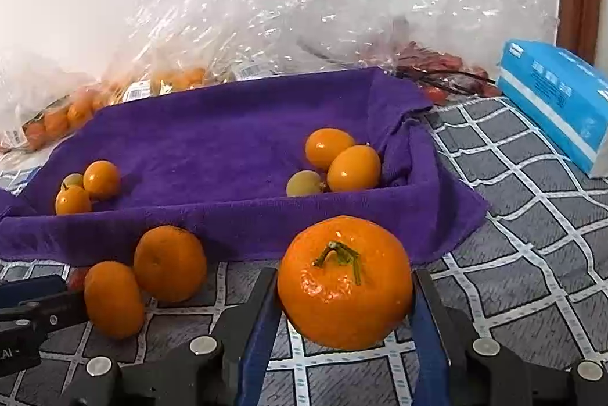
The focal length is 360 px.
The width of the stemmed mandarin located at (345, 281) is 4.2 centimeters.
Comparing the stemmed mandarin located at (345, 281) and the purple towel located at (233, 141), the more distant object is the purple towel.
